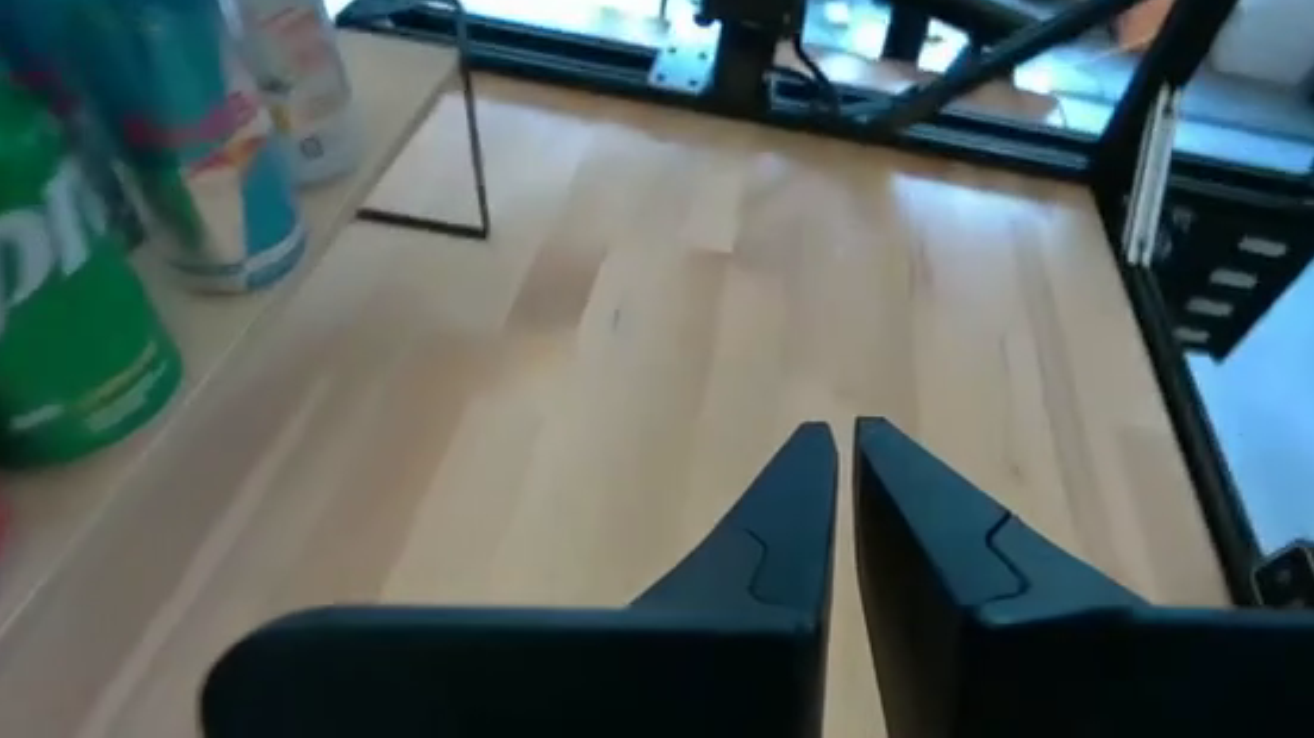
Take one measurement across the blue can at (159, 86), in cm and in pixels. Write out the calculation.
True size ~ 5.1 cm
Endpoints: (97, 119), (238, 45)
Size in pixels = sqrt((238 - 97)**2 + (119 - 45)**2) = 159 px
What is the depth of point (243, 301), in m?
0.311
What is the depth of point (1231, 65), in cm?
314.5
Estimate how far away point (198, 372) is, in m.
0.284
